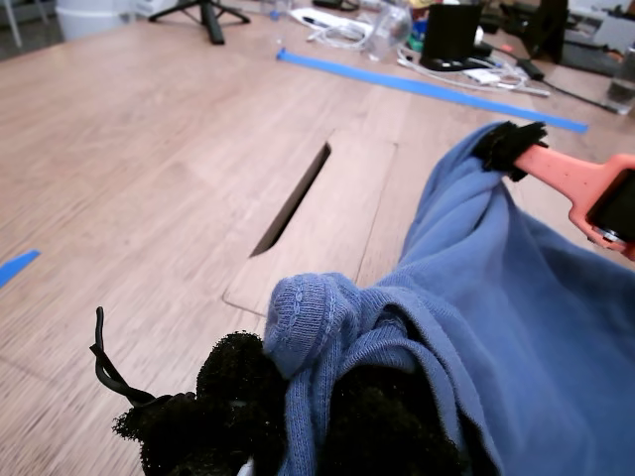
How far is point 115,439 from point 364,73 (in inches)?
25.89

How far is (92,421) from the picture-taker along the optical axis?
0.594ft

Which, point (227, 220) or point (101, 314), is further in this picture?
point (227, 220)

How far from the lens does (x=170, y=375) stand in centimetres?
20.5

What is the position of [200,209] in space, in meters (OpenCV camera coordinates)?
(-0.110, -0.024, 0.319)

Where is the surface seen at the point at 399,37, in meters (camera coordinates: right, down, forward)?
(0.182, -0.450, 0.779)

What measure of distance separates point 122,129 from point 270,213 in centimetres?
22.7

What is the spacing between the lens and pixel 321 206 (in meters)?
0.346

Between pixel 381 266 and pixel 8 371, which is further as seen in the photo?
pixel 381 266

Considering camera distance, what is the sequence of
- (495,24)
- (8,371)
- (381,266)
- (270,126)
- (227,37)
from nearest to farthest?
1. (8,371)
2. (381,266)
3. (270,126)
4. (227,37)
5. (495,24)

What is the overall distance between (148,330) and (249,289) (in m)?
0.071

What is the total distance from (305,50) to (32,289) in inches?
26.10

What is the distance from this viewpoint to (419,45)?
794 millimetres

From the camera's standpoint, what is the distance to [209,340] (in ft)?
0.735

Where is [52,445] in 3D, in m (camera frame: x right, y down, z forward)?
(-0.134, 0.106, 0.170)

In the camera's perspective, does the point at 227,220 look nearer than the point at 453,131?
Yes

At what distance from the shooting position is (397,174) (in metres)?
0.410

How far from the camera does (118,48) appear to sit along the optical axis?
60.5cm

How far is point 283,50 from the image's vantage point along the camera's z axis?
2.237ft

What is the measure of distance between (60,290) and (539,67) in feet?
3.423

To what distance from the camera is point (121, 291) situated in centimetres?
24.4

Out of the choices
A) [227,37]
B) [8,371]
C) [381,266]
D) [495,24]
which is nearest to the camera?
[8,371]

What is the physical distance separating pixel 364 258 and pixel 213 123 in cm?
28.4
